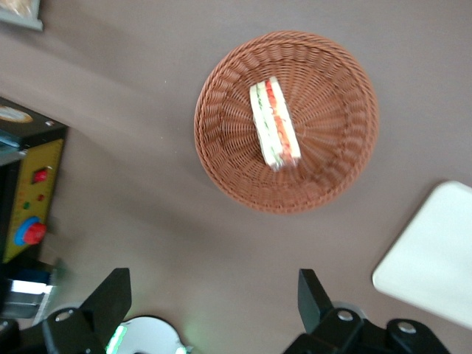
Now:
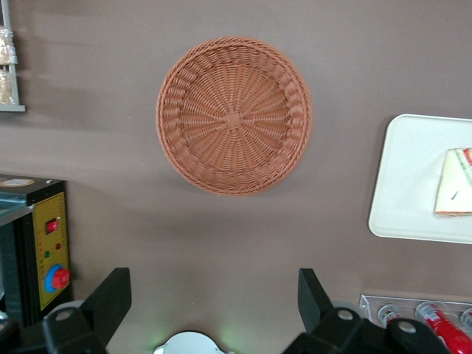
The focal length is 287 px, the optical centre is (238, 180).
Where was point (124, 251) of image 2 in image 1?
[112, 222]
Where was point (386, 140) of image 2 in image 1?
[427, 201]
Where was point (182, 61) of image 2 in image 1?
[253, 44]
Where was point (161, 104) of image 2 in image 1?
[211, 83]
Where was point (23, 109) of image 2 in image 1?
[40, 27]
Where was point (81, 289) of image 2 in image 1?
[53, 244]
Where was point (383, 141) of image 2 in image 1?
[423, 201]
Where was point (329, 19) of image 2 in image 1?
[428, 54]
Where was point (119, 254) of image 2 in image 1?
[106, 222]
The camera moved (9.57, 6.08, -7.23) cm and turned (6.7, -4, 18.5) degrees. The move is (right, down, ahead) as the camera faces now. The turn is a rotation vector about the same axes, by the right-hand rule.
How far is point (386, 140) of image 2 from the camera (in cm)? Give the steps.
In image 1: (427, 201)
Lens distortion: small
Without the rotation = (427, 201) rotated by (-6.7, 4, -18.5) degrees = (460, 168)
Parallax in x = 460 − 386 = 74 px
Pixels from centre = 460 − 238 = 222 px
Depth = (focal length × move right − pixels from centre × move ahead) ÷ parallax = (287 × 9.57 − 222 × (-7.23)) ÷ 74 = (2746.59 − (-1605.06)) ÷ 74 = 4351.65 ÷ 74 = 58.8 cm
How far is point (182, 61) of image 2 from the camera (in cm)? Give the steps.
In image 1: (253, 44)
Lens distortion: small
Without the rotation = (253, 44) rotated by (-6.7, 4, -18.5) degrees = (235, 82)
Parallax in x = 235 − 182 = 53 px
Pixels from centre = 235 − 238 = -3 px
Depth = (focal length × move right − pixels from centre × move ahead) ÷ parallax = (287 × 9.57 − (-3) × (-7.23)) ÷ 53 = (2746.59 − 21.69) ÷ 53 = 2724.9 ÷ 53 = 51.4 cm
